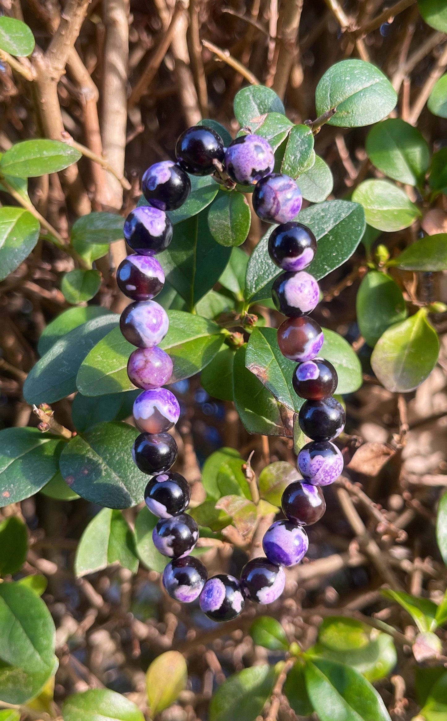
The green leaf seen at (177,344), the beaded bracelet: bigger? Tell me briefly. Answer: The beaded bracelet is the bigger object.
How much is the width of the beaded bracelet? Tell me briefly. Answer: Close to 0.034 meters.
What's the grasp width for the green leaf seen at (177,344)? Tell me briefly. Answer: It's about 0.013 meters across.
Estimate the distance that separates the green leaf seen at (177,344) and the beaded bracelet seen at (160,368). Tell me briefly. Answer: Around 0.013 meters, point to point.
